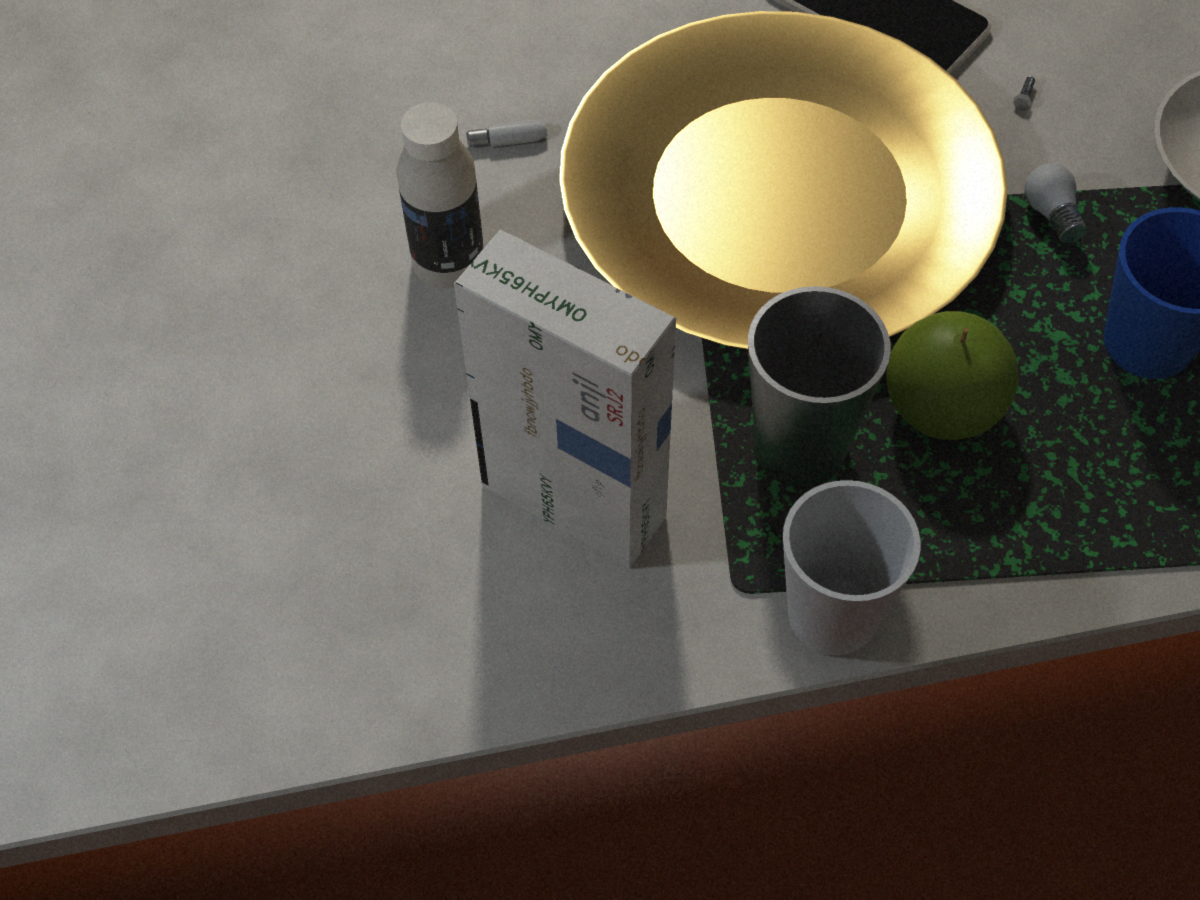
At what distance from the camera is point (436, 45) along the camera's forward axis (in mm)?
1072

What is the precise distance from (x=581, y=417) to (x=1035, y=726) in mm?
950

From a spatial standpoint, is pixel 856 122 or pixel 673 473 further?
pixel 856 122

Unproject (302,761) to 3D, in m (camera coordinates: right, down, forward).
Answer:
(-0.147, 0.154, 0.817)

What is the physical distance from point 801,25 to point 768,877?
801 millimetres

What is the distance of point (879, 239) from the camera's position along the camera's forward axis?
97.6 centimetres

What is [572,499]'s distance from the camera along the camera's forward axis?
2.775ft

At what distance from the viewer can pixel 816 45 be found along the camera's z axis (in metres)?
1.042

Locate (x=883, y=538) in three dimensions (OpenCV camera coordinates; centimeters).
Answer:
(14.0, 4.4, 81.6)

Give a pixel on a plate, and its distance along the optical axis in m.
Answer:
[782,172], 1.004 m

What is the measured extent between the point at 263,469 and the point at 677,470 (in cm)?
22.7

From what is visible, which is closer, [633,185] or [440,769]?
[440,769]

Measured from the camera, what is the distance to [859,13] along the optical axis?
1.072 m

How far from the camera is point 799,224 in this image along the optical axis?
3.225 feet

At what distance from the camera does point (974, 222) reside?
0.964m

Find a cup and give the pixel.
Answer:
(1168,275)

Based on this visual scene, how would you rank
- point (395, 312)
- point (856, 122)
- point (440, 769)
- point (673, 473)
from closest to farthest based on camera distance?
point (440, 769)
point (673, 473)
point (395, 312)
point (856, 122)

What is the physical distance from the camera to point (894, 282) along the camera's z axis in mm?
952

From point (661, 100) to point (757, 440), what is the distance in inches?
10.28
